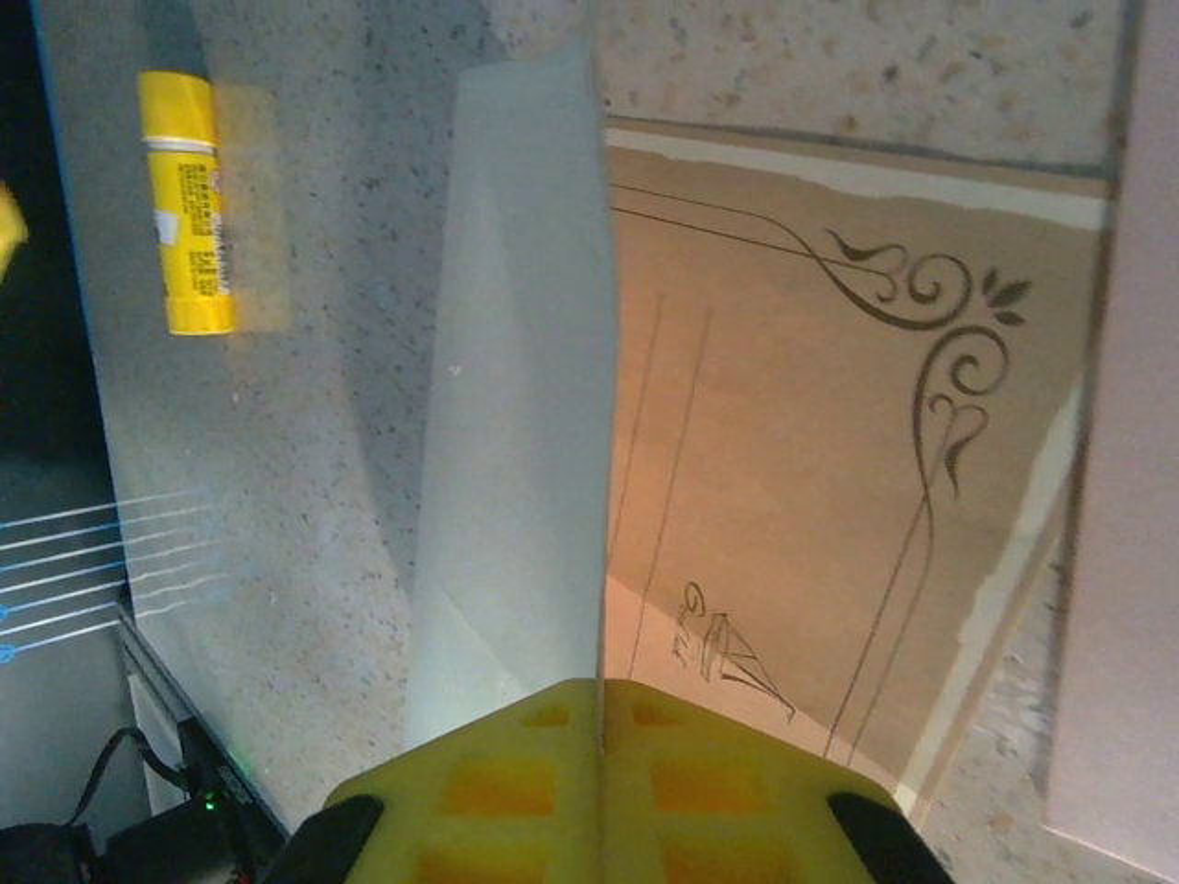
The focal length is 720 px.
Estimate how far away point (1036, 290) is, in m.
0.095
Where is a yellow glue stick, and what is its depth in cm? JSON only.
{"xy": [174, 100], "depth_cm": 27.6}
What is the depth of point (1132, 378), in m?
0.088
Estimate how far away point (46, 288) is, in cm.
57.8
